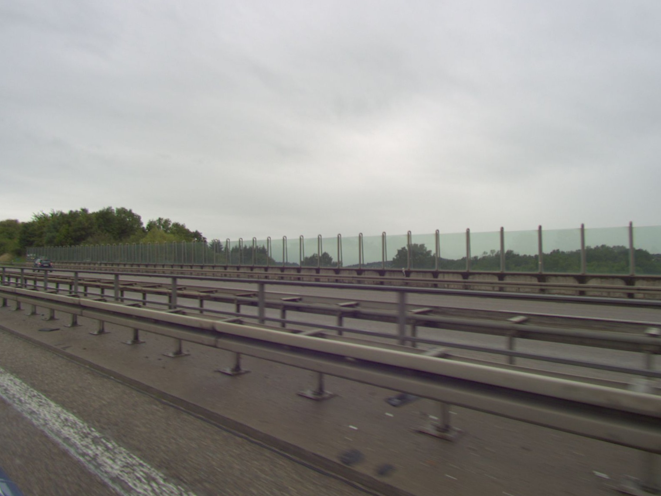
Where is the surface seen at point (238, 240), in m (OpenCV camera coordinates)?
(-8.52, -0.66, 40.07)

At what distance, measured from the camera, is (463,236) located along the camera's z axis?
2577cm

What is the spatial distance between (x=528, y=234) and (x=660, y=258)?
19.0 feet

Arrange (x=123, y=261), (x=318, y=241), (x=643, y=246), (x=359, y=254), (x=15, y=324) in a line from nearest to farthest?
(x=15, y=324) < (x=643, y=246) < (x=359, y=254) < (x=318, y=241) < (x=123, y=261)

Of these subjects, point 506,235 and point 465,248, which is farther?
point 465,248

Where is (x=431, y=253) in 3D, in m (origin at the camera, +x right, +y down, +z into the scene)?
(6.28, 0.31, 27.21)

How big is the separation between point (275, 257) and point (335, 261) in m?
6.65

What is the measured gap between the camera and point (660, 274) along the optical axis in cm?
1971

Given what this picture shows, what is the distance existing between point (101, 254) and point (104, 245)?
12.8 meters

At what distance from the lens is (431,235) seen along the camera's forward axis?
89.4 feet

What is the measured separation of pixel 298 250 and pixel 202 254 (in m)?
14.0

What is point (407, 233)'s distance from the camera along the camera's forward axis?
28165 mm

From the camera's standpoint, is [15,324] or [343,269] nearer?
[15,324]

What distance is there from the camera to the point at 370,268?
3026cm

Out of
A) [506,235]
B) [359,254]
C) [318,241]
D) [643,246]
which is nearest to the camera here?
[643,246]

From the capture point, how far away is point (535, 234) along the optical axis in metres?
23.3

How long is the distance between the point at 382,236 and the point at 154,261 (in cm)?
3192

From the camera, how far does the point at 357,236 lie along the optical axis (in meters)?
30.7

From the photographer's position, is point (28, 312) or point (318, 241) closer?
point (28, 312)

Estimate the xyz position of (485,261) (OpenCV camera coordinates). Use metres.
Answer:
(8.89, 0.74, 24.93)

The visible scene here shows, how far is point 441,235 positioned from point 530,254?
17.6ft

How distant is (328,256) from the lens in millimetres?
33184

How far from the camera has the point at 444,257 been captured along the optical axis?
26.7m
